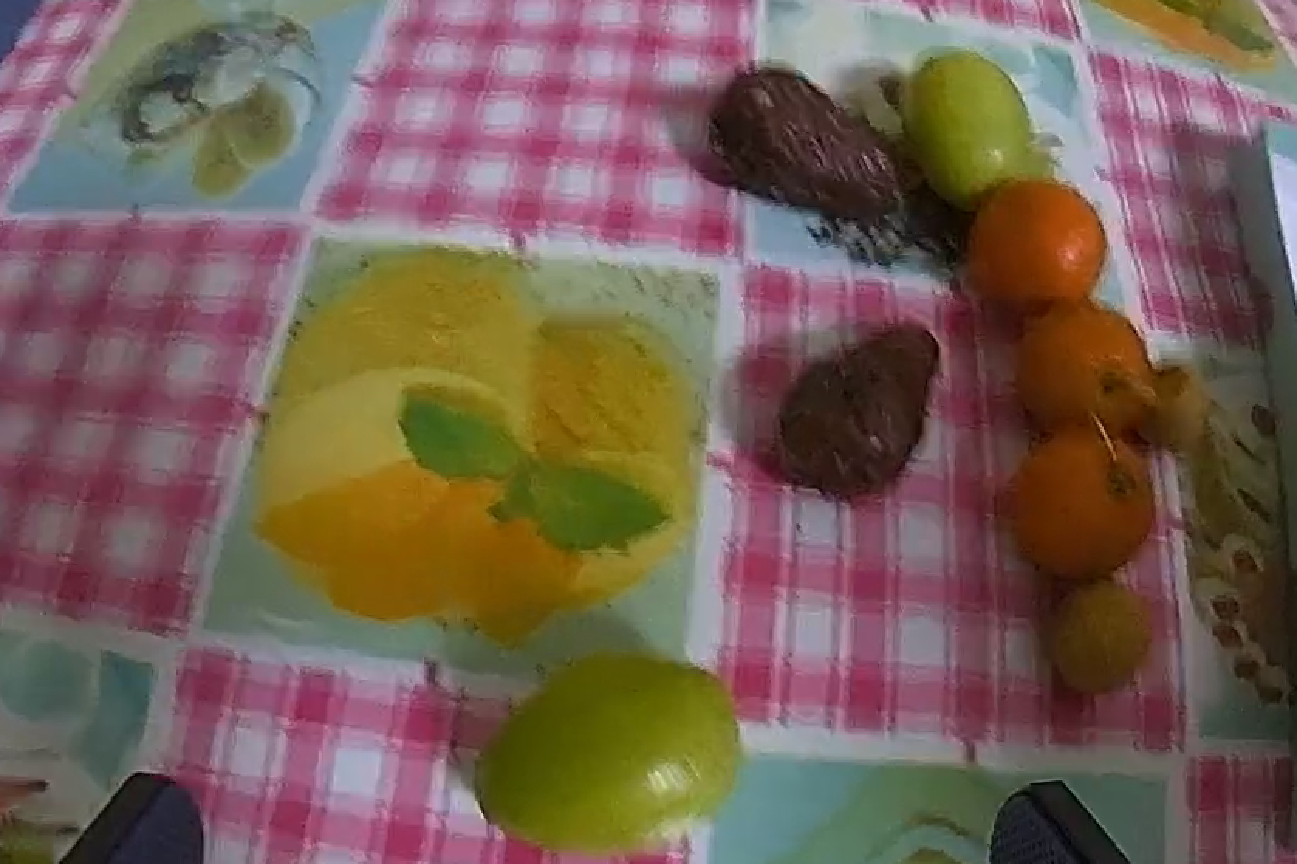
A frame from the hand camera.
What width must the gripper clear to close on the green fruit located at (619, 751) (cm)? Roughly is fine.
5 centimetres
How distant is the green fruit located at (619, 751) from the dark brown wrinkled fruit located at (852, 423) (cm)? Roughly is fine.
8 centimetres
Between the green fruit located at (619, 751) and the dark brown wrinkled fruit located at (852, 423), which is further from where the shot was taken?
The dark brown wrinkled fruit
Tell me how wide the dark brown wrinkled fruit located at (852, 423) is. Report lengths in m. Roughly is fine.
0.03 metres
